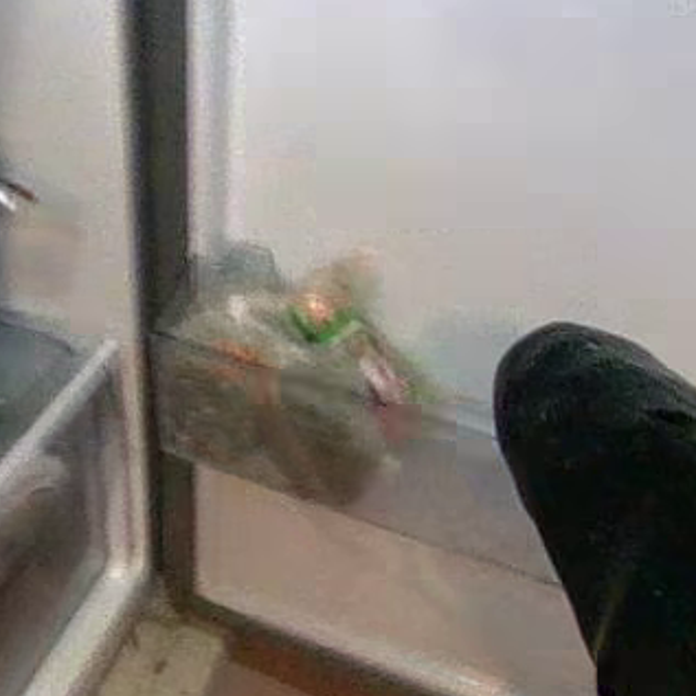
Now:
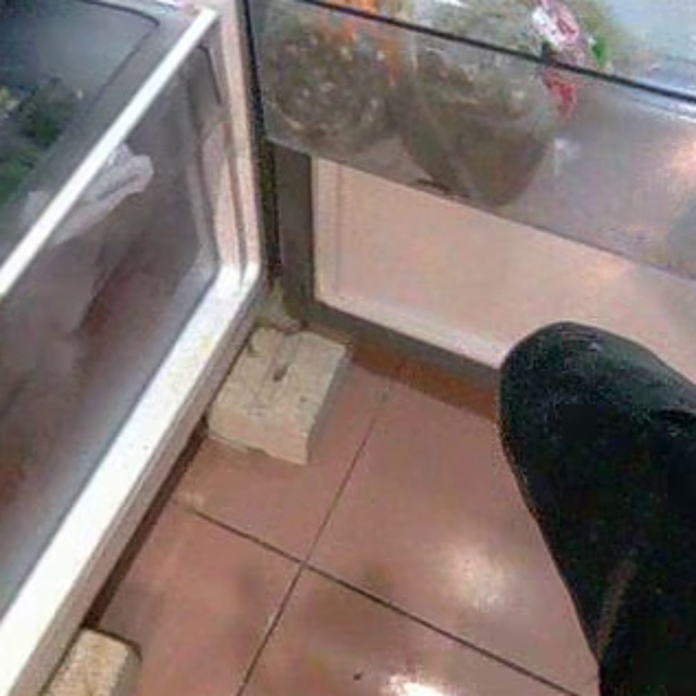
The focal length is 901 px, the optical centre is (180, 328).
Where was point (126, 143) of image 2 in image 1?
[38, 446]
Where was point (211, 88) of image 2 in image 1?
[111, 403]
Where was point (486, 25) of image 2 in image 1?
[326, 370]
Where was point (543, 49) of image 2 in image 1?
[369, 389]
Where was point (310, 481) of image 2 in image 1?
out of view
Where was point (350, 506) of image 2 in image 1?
out of view
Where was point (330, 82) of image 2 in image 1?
[212, 406]
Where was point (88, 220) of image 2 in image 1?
[2, 510]
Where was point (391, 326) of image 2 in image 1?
[263, 619]
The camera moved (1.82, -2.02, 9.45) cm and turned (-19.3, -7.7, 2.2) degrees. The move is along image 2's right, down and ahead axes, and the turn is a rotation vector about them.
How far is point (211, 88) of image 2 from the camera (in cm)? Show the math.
Match in image 1: (111, 403)
Lens distortion: small
Without the rotation = (111, 403) rotated by (19.3, 7.7, -2.2) degrees = (230, 94)
Parallax in x = 230 − 211 = 19 px
Pixels from centre = 230 − 180 = 50 px
Depth = (focal length × move right − pixels from centre × move ahead) / parallax = (901 × 1.82 − 50 × 9.45) / 19 = (1639.82 − 472.5) / 19 = 1167.32 / 19 = 61.4 cm
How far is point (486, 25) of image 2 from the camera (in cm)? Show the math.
Match in image 1: (326, 370)
Lens distortion: small
Without the rotation = (326, 370) rotated by (19.3, 7.7, -2.2) degrees = (460, 46)
Parallax in x = 460 − 486 = -26 px
Pixels from centre = 460 − 180 = 280 px
Depth = (focal length × move right − pixels from centre × move ahead) / parallax = (901 × 1.82 − 280 × 9.45) / (-26) = (1639.82 − 2646) / (-26) = -1006.18 / (-26) = 38.7 cm
